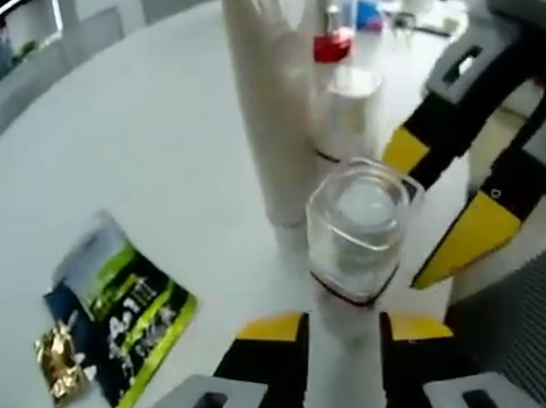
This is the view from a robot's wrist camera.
Query: Which is the more distant of the spot at pixel 214,4 and the spot at pixel 184,161?
Result: the spot at pixel 214,4
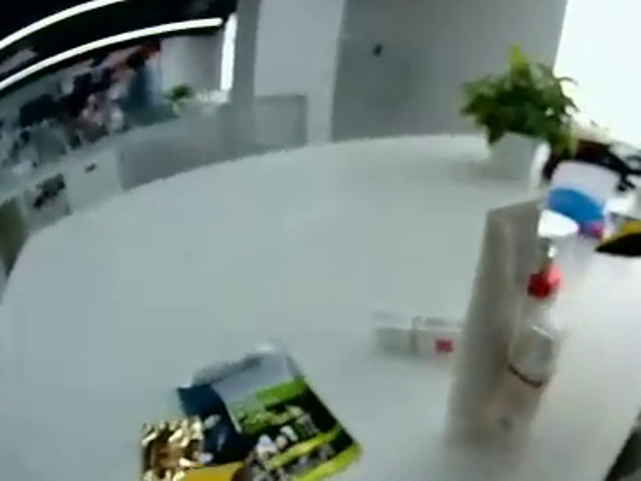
Query: Which is the more distant of the spot at pixel 448,9 and the spot at pixel 378,288?
Result: the spot at pixel 448,9
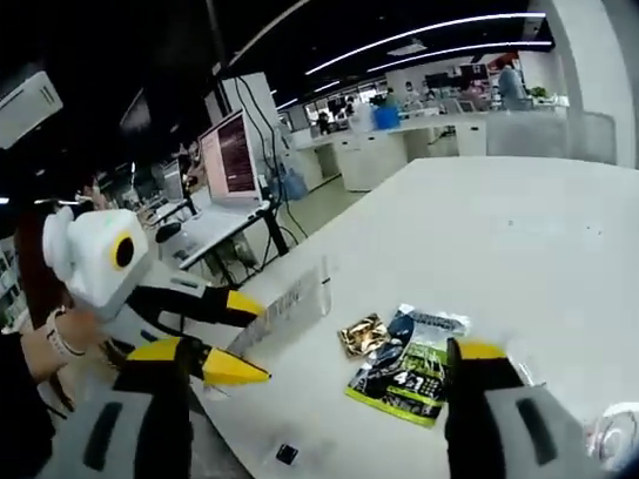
Query: Which is the more distant of the spot at pixel 473,318 and the spot at pixel 197,46?
Result: the spot at pixel 197,46
